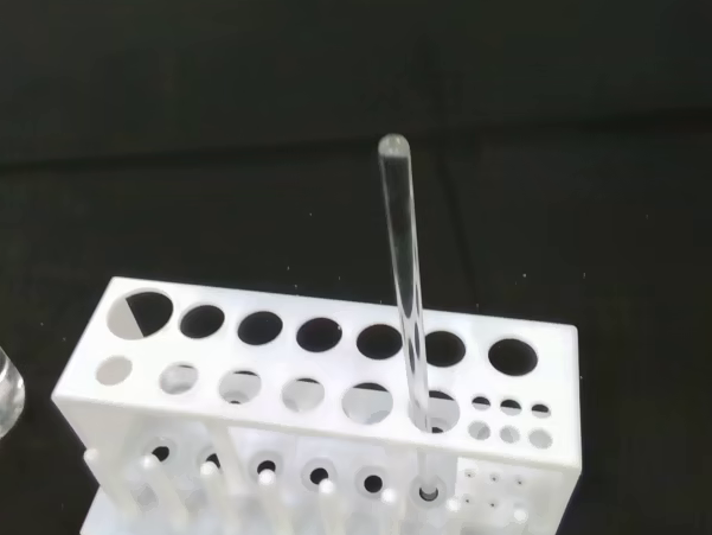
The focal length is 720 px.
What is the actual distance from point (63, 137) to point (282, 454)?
33.9 centimetres

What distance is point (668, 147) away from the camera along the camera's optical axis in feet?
1.770

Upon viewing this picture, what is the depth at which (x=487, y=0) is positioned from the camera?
2.249 feet

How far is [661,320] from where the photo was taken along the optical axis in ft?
1.439

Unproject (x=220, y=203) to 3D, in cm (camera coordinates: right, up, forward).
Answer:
(-9.7, 4.6, 52.2)

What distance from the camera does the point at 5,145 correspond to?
574 millimetres

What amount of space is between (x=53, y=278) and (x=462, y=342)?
0.291 metres

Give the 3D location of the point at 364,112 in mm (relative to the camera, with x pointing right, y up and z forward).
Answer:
(7, 125, 583)

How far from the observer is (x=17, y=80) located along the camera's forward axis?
0.632 m

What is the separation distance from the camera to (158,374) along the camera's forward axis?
32.4 centimetres

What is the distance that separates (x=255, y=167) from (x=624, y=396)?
30.3 cm

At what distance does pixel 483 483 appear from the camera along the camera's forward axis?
1.177 feet

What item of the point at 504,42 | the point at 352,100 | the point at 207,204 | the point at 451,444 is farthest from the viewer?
the point at 504,42

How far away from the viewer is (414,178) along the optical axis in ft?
1.739

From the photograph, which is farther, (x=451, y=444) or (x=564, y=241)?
(x=564, y=241)

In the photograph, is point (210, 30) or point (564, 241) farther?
point (210, 30)

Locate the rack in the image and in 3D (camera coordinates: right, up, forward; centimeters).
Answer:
[328,396], at (-1.2, -5.6, 31.2)

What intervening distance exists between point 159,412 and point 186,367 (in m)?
0.026
